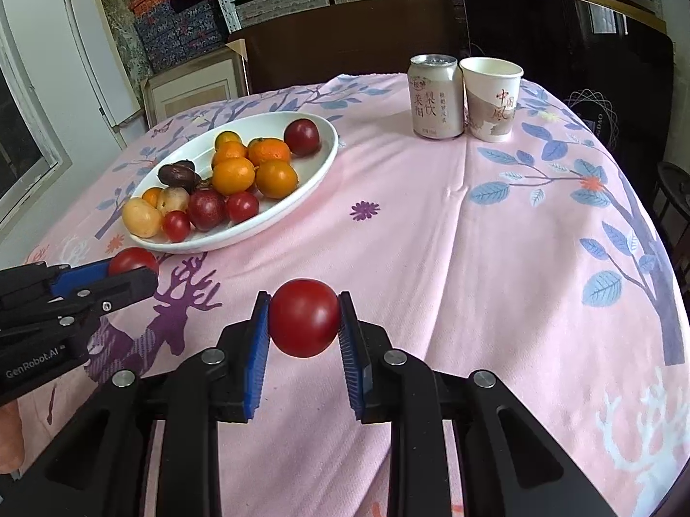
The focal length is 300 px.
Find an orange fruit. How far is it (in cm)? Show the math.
Position in the image: (277, 178)
Opposite edges: (259, 190), (291, 166)
Apparent size = √((291 − 259)² + (190 − 166)²) = 40 px
Physical size ≈ 3.6 cm
Depth = focal length × physical size ÷ apparent size = 300 × 3.6 ÷ 40 = 27.0 cm
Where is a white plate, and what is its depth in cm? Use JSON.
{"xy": [204, 241], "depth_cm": 22.2}
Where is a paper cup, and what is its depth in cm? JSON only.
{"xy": [490, 79], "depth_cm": 22.5}
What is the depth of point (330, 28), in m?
0.920
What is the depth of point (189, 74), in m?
1.163
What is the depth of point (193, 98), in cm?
121.8
